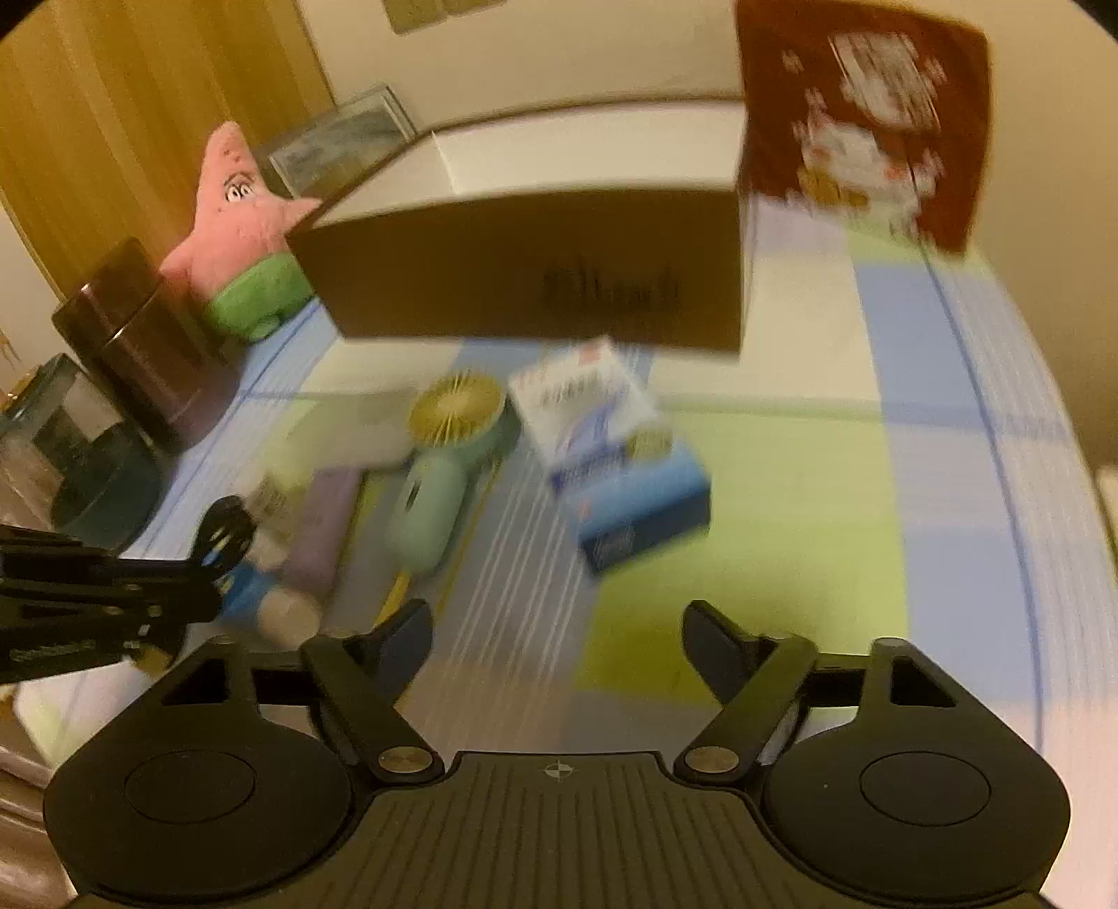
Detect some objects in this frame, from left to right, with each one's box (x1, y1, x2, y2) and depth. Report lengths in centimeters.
- dark brown jar: [52, 238, 238, 454]; 30.4 cm
- pink starfish plush toy: [160, 121, 321, 341]; 40.2 cm
- picture frame: [261, 85, 416, 198]; 52.4 cm
- brown cardboard box: [289, 99, 744, 351]; 25.7 cm
- green handled brush: [377, 371, 509, 624]; 28.5 cm
- blue and white box: [509, 338, 711, 571]; 22.4 cm

